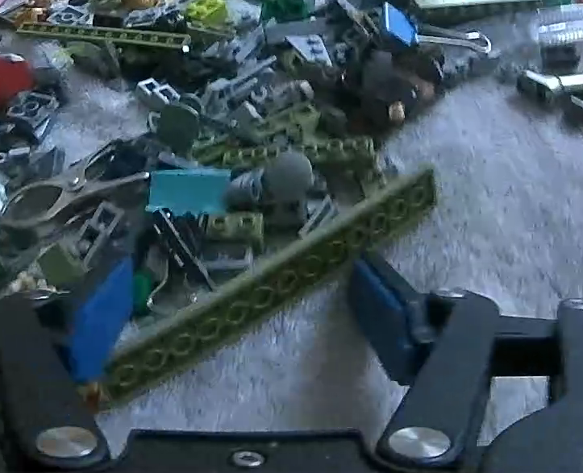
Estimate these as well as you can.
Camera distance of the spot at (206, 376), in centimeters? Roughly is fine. about 15 centimeters
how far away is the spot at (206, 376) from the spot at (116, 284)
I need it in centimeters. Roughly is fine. about 4 centimeters
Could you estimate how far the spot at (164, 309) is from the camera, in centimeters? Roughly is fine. about 16 centimeters
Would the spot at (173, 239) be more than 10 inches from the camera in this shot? no
